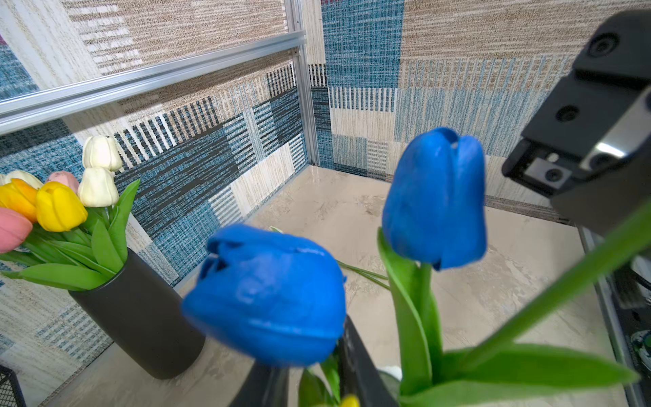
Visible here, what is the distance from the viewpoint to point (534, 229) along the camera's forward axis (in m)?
0.507

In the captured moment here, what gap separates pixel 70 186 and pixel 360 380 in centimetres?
37.8

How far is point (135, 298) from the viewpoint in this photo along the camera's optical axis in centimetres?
29.7

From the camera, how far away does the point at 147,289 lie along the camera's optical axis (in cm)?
31.2

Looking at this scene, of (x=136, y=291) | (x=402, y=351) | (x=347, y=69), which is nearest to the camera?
(x=402, y=351)

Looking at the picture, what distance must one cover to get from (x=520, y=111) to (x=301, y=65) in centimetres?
57.0

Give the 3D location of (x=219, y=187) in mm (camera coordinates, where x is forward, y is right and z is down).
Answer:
(592, -241, -23)

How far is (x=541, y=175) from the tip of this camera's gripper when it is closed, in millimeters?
127

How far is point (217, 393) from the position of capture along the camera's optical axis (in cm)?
35.4

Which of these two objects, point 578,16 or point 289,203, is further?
point 289,203

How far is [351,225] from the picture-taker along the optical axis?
1.934 feet

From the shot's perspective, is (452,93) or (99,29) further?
(452,93)

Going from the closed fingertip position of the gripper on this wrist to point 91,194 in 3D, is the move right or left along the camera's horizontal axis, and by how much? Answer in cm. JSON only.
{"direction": "left", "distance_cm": 23.8}

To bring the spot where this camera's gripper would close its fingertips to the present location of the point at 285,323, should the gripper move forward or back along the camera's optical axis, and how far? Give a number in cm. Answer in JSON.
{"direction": "back", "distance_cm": 4.4}

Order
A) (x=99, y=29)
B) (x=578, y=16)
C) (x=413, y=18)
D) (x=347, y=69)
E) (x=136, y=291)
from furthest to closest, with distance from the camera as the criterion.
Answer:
(x=347, y=69) → (x=413, y=18) → (x=578, y=16) → (x=99, y=29) → (x=136, y=291)

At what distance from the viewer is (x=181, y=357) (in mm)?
367

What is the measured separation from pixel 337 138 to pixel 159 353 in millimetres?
692

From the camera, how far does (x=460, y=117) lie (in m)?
0.560

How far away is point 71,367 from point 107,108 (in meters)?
0.437

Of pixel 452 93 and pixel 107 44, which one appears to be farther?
pixel 452 93

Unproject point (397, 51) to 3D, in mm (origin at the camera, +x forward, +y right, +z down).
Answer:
(558, 209, -332)

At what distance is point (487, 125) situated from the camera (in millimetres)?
538

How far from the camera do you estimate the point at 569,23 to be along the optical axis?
394 millimetres

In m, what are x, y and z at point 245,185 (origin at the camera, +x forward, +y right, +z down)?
(0.658, -0.194, -0.030)

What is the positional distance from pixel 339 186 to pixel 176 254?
473mm

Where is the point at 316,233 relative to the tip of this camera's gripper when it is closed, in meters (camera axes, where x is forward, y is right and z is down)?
(0.490, 0.009, 0.038)

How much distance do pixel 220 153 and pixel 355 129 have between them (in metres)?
0.417
